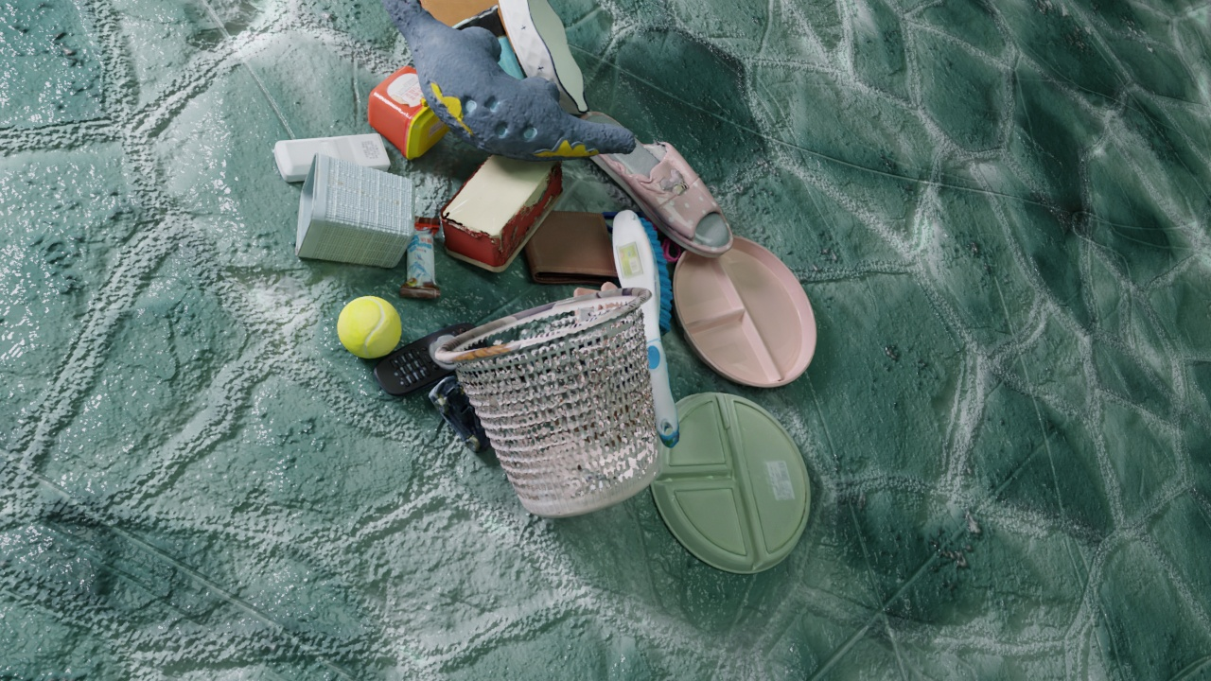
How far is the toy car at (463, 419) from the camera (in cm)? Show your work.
Edge pixels: (439, 380), (479, 453)
Actual span across the line of sight ~ 8.9 cm
Span in pixels = sqrt((479 - 439)**2 + (453 - 380)**2) = 83 px
Focal length ~ 870 px
Distance from the camera = focal length * actual span / span in pixels = 870 * 8.9 / 83 = 93.3 cm
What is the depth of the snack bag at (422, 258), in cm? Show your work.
Edge pixels: (420, 216), (419, 298)
Actual span across the line of sight ~ 9.5 cm
Span in pixels = sqrt((420 - 419)**2 + (298 - 216)**2) = 82 px
Distance from the camera = focal length * actual span / span in pixels = 870 * 9.5 / 82 = 100.8 cm
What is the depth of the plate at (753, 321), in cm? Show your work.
Edge pixels: (745, 238), (745, 385)
Actual span across the line of sight ~ 20.0 cm
Span in pixels = 385 - 238 = 147 px
Distance from the camera = focal length * actual span / span in pixels = 870 * 20.0 / 147 = 118.4 cm
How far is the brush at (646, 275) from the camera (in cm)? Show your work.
Edge pixels: (619, 211), (678, 439)
Actual span across the line of sight ~ 28.6 cm
Span in pixels = sqrt((678 - 619)**2 + (439 - 211)**2) = 236 px
Distance from the camera = focal length * actual span / span in pixels = 870 * 28.6 / 236 = 105.4 cm
